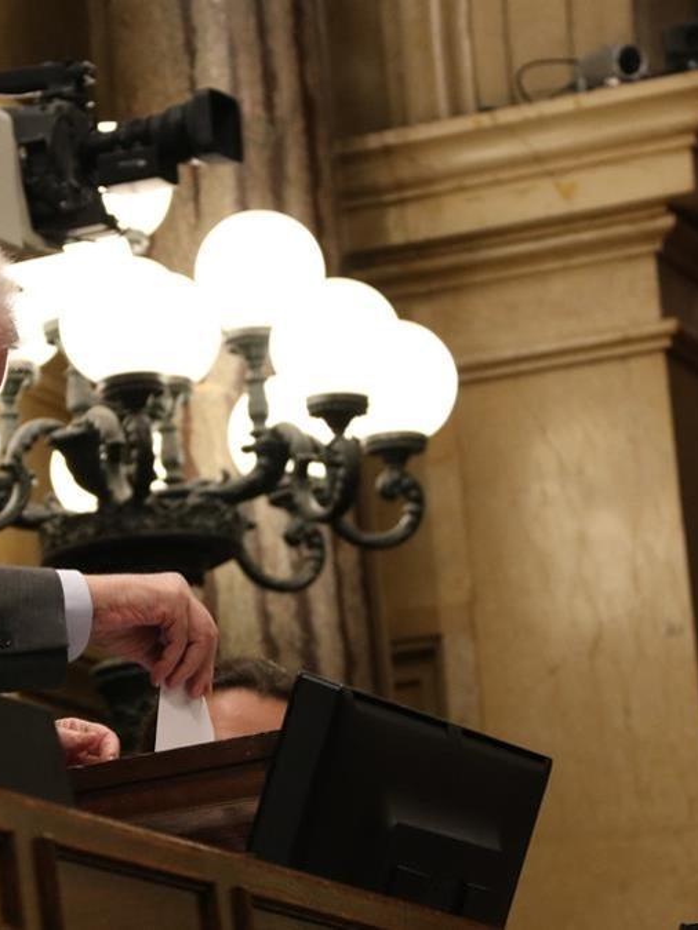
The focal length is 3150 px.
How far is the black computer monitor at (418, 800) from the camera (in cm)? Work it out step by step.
Opposite edges: (268, 764), (531, 842)
Real size ≈ 30.9 cm
Size in pixels = √((531 − 268)² + (842 − 764)²) = 274 px
Distance from the camera = focal length × real size / size in pixels = 3150 × 30.9 / 274 = 355.2 cm
